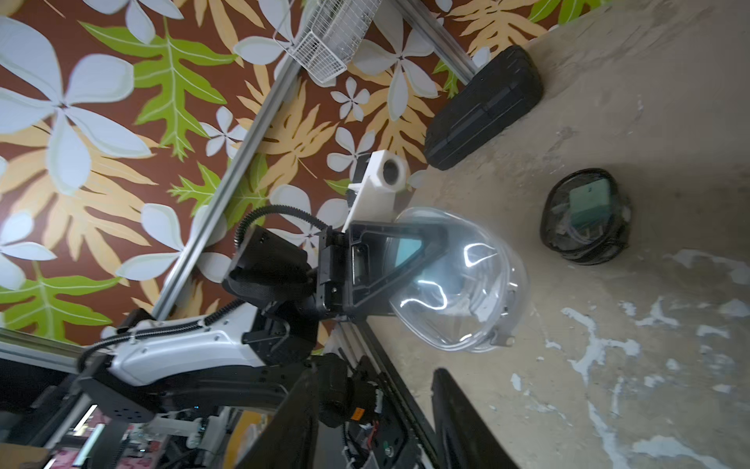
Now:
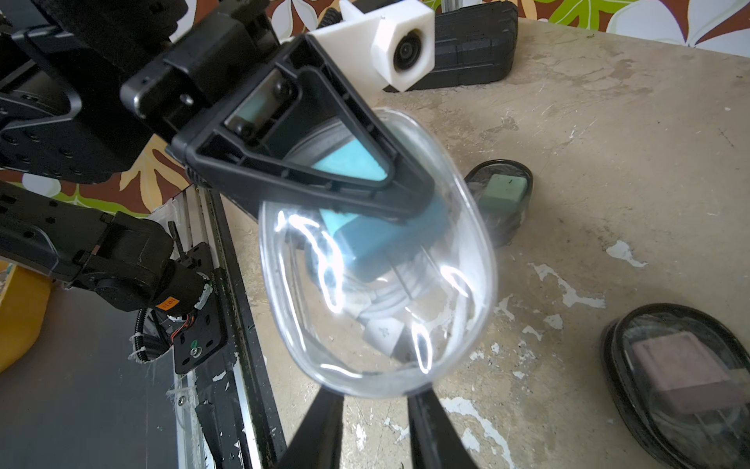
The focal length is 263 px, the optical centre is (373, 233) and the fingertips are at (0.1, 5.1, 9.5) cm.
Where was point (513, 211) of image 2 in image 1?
[609, 214]
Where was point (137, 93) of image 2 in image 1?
[322, 302]
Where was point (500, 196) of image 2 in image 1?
[588, 207]
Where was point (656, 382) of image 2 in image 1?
out of view
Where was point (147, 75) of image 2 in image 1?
[320, 293]
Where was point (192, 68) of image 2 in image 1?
[329, 276]
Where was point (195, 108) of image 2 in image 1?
[339, 290]
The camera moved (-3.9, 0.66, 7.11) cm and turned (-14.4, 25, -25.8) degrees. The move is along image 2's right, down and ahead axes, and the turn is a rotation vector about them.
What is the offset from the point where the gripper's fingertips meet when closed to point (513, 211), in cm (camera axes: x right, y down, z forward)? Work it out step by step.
In image 1: (609, 214)
Lens distortion: small
Without the rotation = (609, 214) rotated by (14.4, -25, 25.8) degrees = (458, 220)
Disparity in x = 458 - 513 = -55 px
Pixels from centre = 458 - 373 = 85 px
Depth = (focal length * move right - pixels from centre * move ahead) / disparity = (263 * (-3.9) - 85 * 7.11) / (-55) = (-1025.7 - 604.35) / (-55) = -1630.05 / (-55) = 29.6 cm
Right of the camera ~ 15.8 cm
Down from the camera ~ -2.3 cm
Offset = (right, down, depth) - fingertips = (15.8, -2.3, 29.6) - (0.1, 5.1, 9.5) = (15.7, -7.4, 20.1) cm
Between the fingers? no
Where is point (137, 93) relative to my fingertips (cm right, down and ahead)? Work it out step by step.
In image 1: (322, 302)
Lens distortion: small, but non-square pixels can throw off triangulation
Depth by eye ~ 8.5 cm
Right of the camera ~ -7.6 cm
Down from the camera ~ -4.2 cm
Offset = (right, down, depth) - fingertips = (-7.6, -4.2, 8.5) - (0.1, 5.1, 9.5) = (-7.7, -9.3, -1.0) cm
Between the fingers? no
